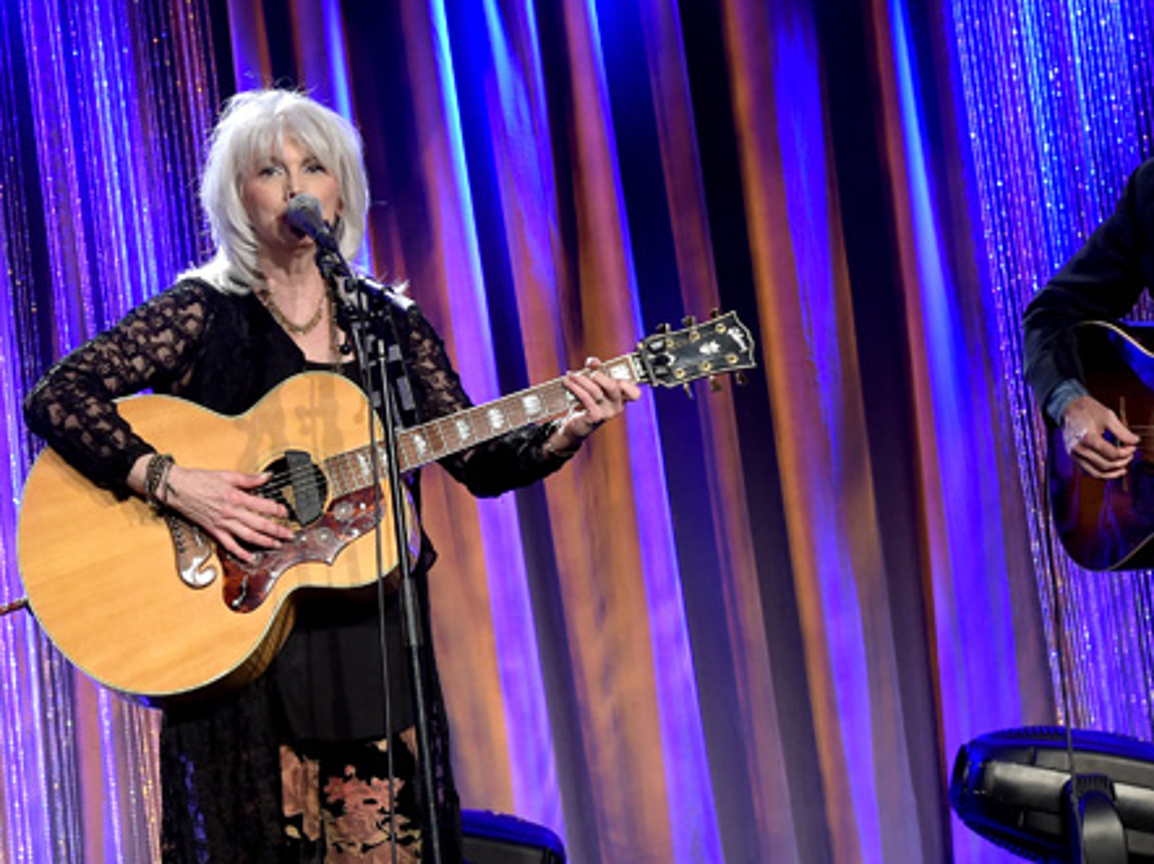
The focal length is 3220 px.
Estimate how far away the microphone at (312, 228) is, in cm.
552.3
